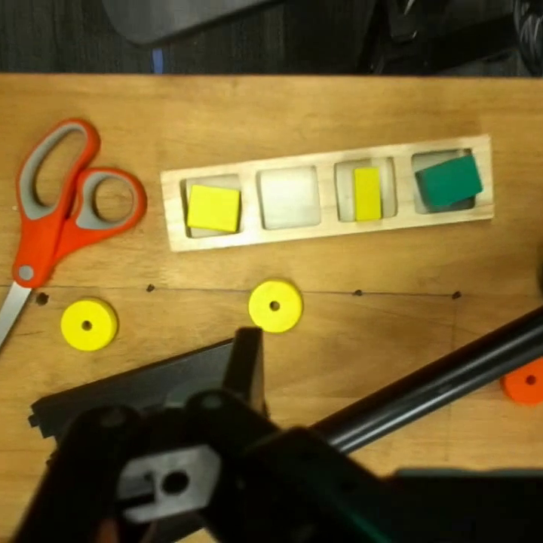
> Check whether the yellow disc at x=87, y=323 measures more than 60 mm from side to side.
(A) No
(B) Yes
A
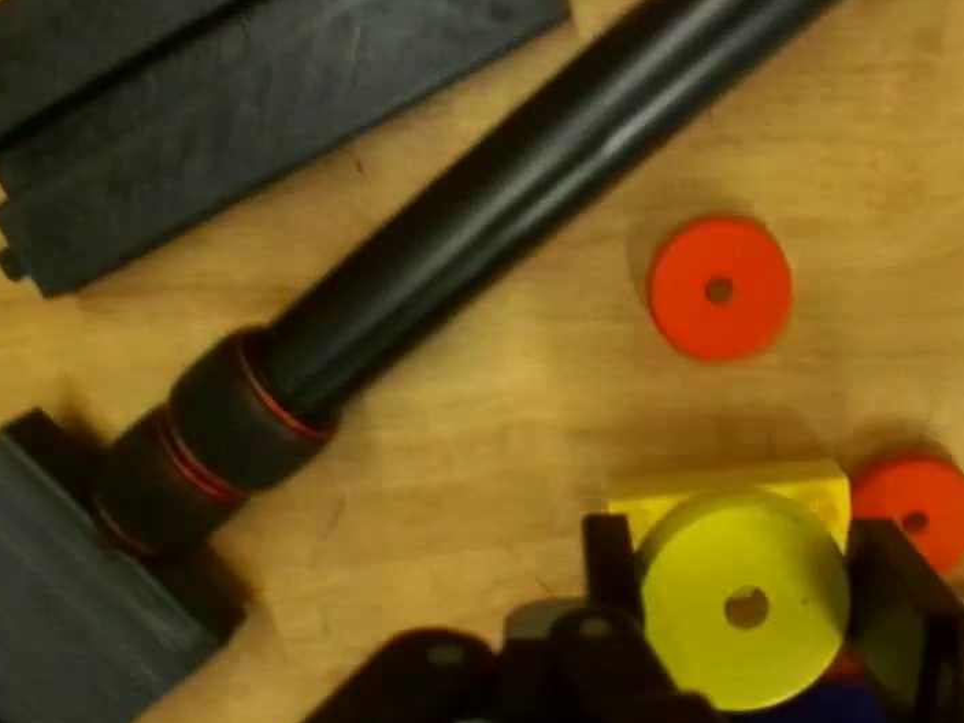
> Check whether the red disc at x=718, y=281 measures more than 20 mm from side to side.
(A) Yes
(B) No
A
